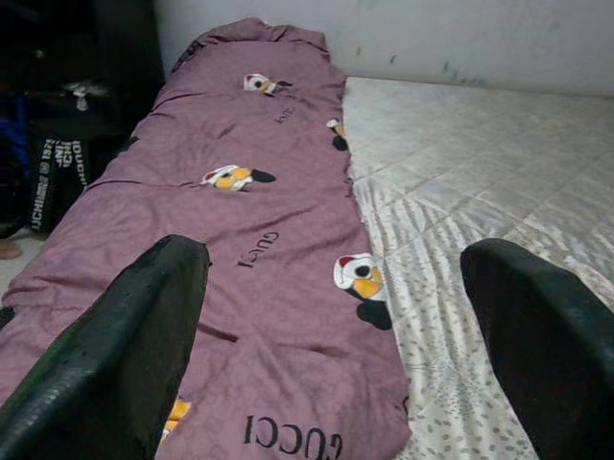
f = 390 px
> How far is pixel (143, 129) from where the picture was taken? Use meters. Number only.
0.901
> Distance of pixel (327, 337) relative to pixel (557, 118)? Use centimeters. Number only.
111.8
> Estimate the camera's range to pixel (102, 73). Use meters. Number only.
1.045
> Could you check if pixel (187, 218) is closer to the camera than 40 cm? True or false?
False
